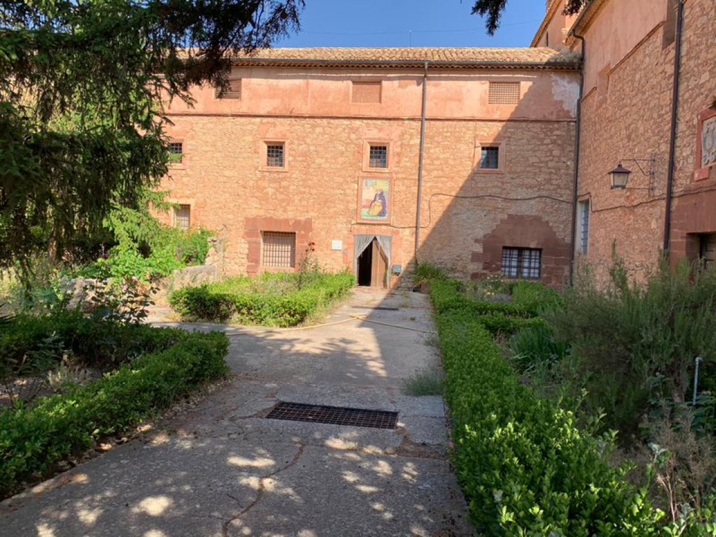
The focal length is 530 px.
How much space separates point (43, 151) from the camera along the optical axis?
3.53 metres

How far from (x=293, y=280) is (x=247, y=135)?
19.6 ft

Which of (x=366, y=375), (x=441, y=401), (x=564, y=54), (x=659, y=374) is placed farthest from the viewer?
(x=564, y=54)

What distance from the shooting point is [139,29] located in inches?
148

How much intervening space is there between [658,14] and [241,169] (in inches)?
485

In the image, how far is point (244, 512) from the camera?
9.50 ft

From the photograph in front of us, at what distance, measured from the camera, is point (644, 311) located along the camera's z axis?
154 inches

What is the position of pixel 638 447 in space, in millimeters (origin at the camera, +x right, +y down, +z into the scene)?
(1935, 1238, 3633)

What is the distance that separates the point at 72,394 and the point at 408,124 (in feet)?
48.4

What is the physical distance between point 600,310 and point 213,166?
50.7 feet

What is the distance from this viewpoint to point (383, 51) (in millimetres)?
17547

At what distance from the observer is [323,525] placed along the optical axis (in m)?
2.79

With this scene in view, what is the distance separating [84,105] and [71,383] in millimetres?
2257

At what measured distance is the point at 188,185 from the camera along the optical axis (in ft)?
58.2

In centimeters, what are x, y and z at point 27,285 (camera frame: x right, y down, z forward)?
(-251, 13, 399)

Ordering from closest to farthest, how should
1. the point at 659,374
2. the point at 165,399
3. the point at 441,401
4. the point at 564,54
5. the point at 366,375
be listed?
the point at 659,374
the point at 165,399
the point at 441,401
the point at 366,375
the point at 564,54

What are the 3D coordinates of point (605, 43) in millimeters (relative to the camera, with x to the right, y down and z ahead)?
(6257, -5707, 13328)

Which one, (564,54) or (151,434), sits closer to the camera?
(151,434)

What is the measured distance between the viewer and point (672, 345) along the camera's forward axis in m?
3.76

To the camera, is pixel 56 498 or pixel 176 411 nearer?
pixel 56 498

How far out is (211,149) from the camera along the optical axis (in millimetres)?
17578

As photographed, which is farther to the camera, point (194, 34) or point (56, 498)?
point (194, 34)

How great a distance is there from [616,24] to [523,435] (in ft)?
42.6
